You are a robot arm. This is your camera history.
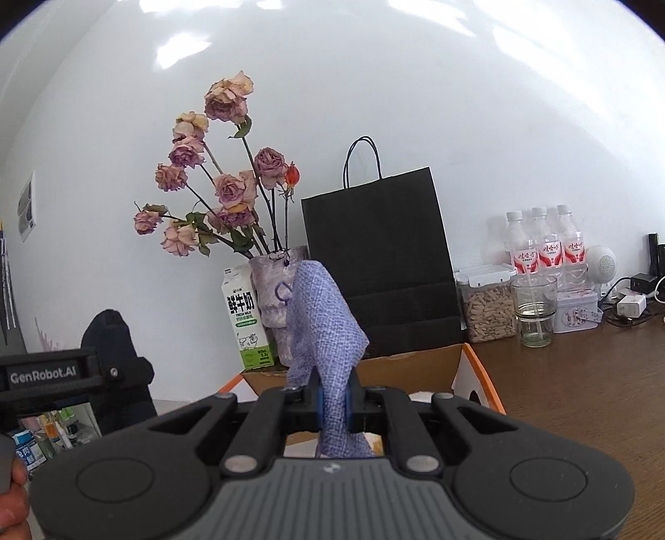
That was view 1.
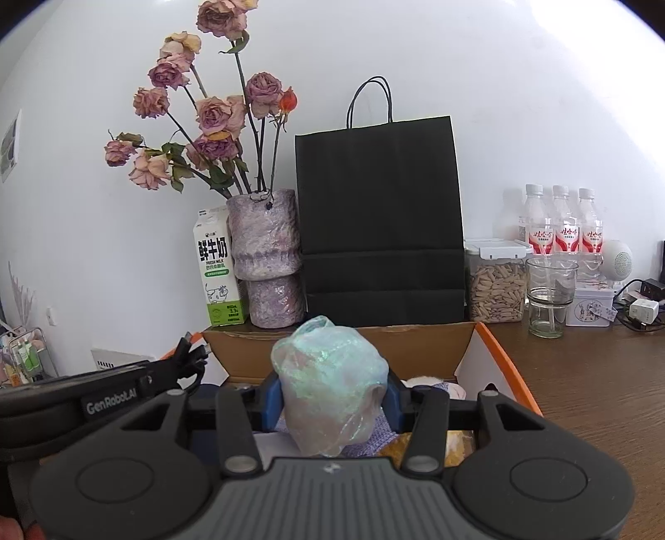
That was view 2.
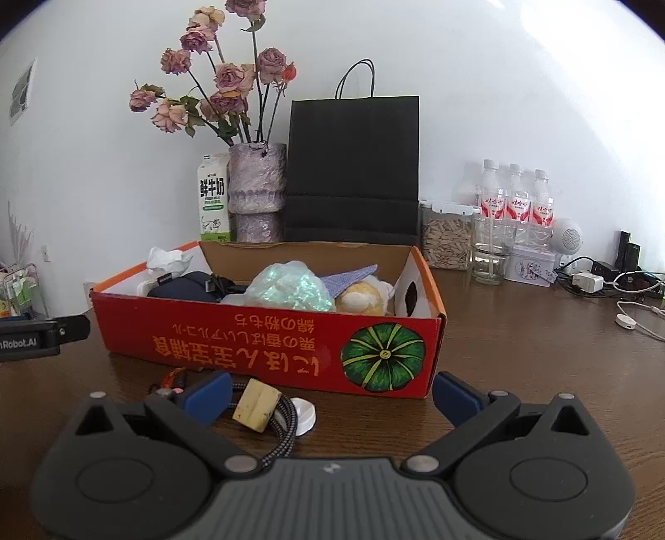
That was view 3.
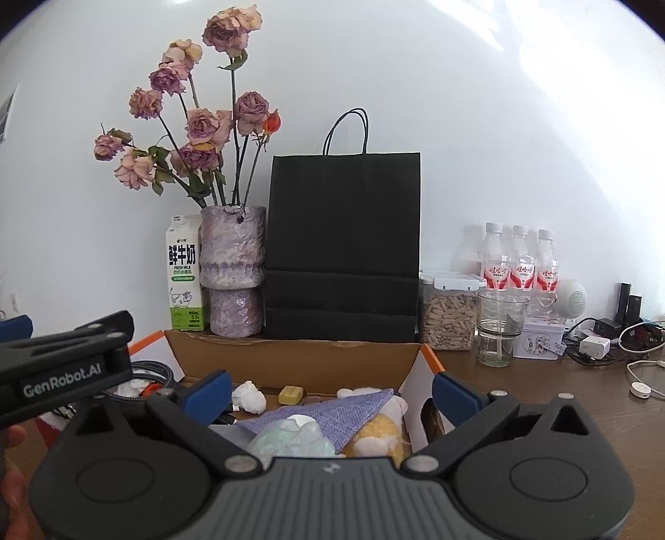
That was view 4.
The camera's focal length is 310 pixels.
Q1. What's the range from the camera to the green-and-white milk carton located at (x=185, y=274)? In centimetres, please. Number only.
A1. 56.3

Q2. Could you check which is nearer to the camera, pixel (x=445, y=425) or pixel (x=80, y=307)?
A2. pixel (x=445, y=425)

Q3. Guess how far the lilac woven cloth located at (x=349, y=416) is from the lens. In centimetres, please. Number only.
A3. 21.3

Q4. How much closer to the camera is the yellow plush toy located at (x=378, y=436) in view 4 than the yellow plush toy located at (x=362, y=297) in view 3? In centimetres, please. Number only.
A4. 7.7

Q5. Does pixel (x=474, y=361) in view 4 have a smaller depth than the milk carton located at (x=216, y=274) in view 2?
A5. yes

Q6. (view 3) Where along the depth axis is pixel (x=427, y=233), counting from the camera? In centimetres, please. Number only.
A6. 55.1

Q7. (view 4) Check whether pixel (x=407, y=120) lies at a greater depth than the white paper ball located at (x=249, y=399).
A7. yes

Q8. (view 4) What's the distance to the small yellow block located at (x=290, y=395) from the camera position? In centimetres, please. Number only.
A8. 33.1

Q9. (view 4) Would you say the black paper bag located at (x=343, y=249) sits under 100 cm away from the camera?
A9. yes

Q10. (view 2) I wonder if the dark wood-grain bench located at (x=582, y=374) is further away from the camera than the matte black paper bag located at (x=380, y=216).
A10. no

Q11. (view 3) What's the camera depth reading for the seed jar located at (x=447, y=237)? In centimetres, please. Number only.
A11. 54.4

